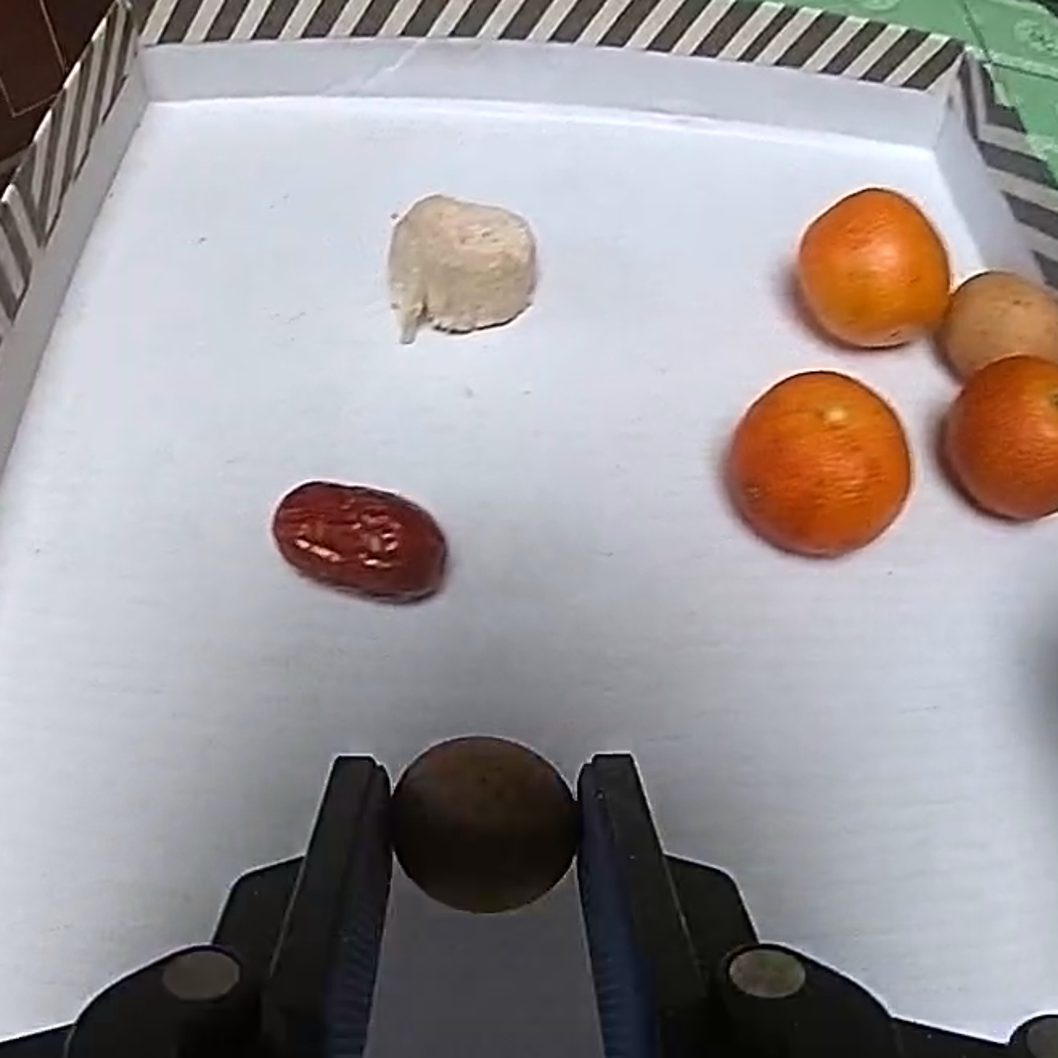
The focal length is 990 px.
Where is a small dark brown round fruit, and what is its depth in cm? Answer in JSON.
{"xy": [484, 824], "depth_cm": 11.2}
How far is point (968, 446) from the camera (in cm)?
17.0
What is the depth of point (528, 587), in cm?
17.0
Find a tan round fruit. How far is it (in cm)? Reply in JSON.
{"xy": [1007, 325], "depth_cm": 17.8}
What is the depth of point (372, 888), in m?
0.103
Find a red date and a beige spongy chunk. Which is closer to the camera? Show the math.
Red date: pixel (360, 542), depth ≈ 15.7 cm
Beige spongy chunk: pixel (460, 266), depth ≈ 18.6 cm
Comparison: 15.7 < 18.6
Closer: red date
